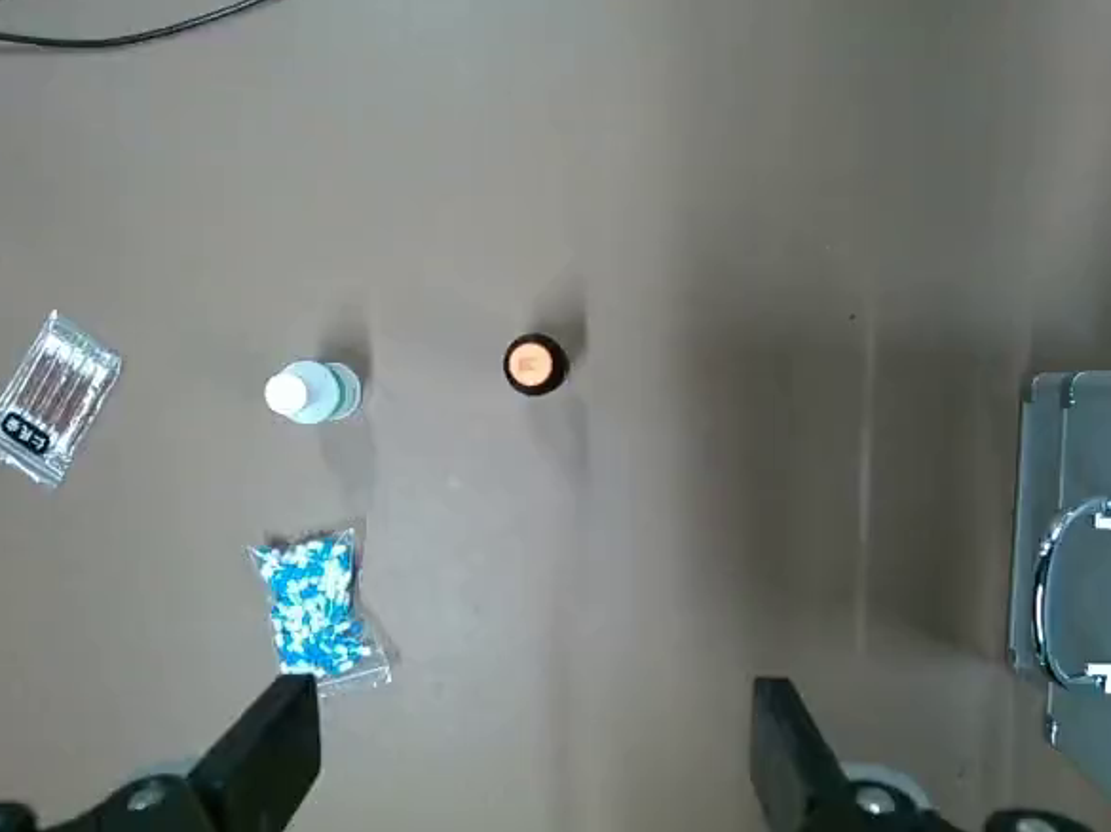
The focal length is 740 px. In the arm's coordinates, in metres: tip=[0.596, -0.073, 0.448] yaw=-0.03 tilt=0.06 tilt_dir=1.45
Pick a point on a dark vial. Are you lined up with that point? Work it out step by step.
Dark vial: pixel (534, 367)
Spot straight below the gripper: (575, 471)
Error right in the image ≈ -0.025 m
Error up in the image ≈ 0.081 m
Image right, in the arm's axes = (cos(yaw), sin(yaw)) = (cos(-0.03), sin(-0.03)) = (1.000, -0.030)
Image up, in the arm's axes = (-sin(yaw), cos(yaw)) = (0.030, 1.000)
Move = error right · image right + error up · image up = -0.025 · (1.000, -0.030) + 0.081 · (0.030, 1.000) = (-0.023, 0.082) m
New position = tip + move = (0.596, -0.073) + (-0.023, 0.082) = (0.573, 0.009) m
Distance to move = √((-0.023)² + 0.082²) = 0.085 m
Lined up (within 0.02 m)? 0.085 ≥ 0.02, so no
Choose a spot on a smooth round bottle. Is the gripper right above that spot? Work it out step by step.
Smooth round bottle: pixel (314, 394)
Spot straight below the gripper: (575, 471)
Error right in the image ≈ -0.185 m
Error up in the image ≈ 0.064 m
Image right, in the arm's axes = (cos(yaw), sin(yaw)) = (cos(-0.03), sin(-0.03)) = (1.000, -0.030)
Image up, in the arm's axes = (-sin(yaw), cos(yaw)) = (0.030, 1.000)
Move = error right · image right + error up · image up = -0.185 · (1.000, -0.030) + 0.064 · (0.030, 1.000) = (-0.183, 0.070) m
New position = tip + move = (0.596, -0.073) + (-0.183, 0.070) = (0.413, -0.003) m
Distance to move = √((-0.183)² + 0.070²) = 0.196 m
Lined up (within 0.02 m)? 0.196 ≥ 0.02, so no
